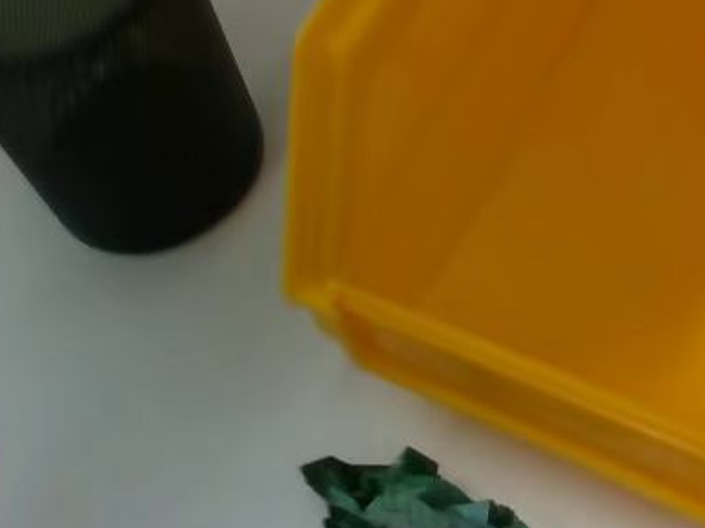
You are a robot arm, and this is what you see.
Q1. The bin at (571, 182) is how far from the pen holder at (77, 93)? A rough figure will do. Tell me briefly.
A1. Looks like 16 centimetres.

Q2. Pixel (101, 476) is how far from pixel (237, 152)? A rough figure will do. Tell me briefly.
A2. Looks like 11 centimetres.

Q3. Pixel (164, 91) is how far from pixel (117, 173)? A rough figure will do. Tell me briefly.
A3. Looks like 3 centimetres.

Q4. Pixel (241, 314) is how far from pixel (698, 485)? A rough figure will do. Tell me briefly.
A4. Looks like 15 centimetres.

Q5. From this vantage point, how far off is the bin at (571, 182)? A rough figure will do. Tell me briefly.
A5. Maybe 36 centimetres.

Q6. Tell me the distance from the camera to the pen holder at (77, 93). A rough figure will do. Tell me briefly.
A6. Close to 30 centimetres.

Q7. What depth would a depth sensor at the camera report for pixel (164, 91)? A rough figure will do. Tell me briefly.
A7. 32 centimetres or so.

